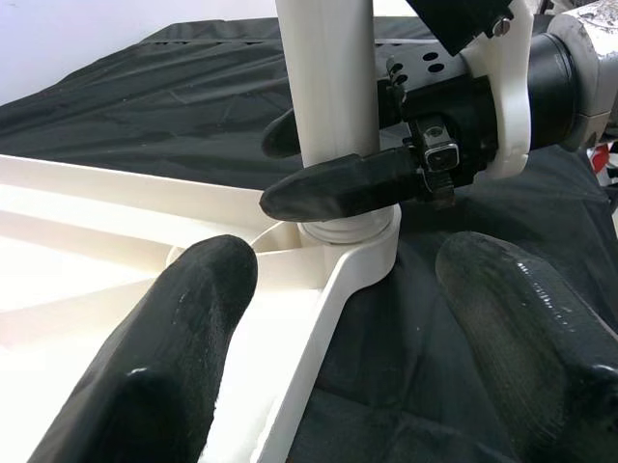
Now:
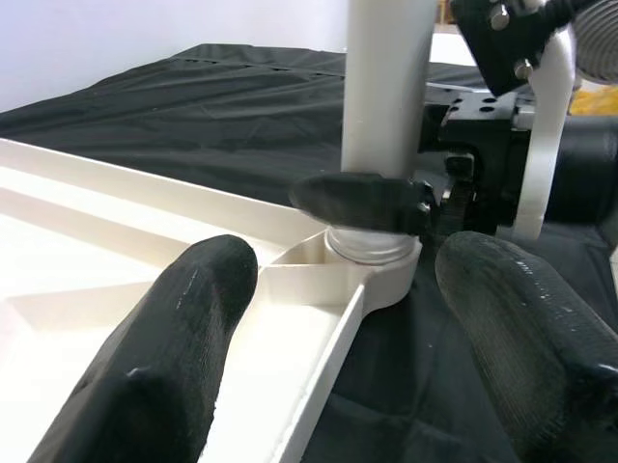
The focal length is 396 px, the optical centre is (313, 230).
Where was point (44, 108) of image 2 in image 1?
[10, 111]
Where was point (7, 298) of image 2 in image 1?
out of view
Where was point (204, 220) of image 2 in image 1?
[173, 216]
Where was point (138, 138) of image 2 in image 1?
[107, 133]
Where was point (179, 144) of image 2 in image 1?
[149, 135]
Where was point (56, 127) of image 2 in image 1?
[23, 131]
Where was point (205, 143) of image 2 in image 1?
[176, 131]
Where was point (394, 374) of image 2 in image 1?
[380, 363]
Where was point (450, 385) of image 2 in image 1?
[439, 369]
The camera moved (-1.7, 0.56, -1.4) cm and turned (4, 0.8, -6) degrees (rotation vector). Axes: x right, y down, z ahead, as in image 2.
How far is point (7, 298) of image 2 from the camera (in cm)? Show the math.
Match in image 1: out of view, so can't triangulate
Depth by eye ≈ 18.9 cm
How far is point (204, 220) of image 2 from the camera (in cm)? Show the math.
Match in image 1: (173, 216)
Lens distortion: small
With the camera's turn undone = (173, 216) rotated by (-4, -0.8, 6) degrees = (168, 229)
Shift in x = 168 − 204 = -36 px
Pixels from centre = 168 − 313 = -145 px
Depth = (focal length × move right − pixels from centre × move ahead) / shift = (396 × (-1.7) − (-145) × (-1.4)) / (-36) = (-673.2 − 203) / (-36) = -876.2 / (-36) = 24.3 cm
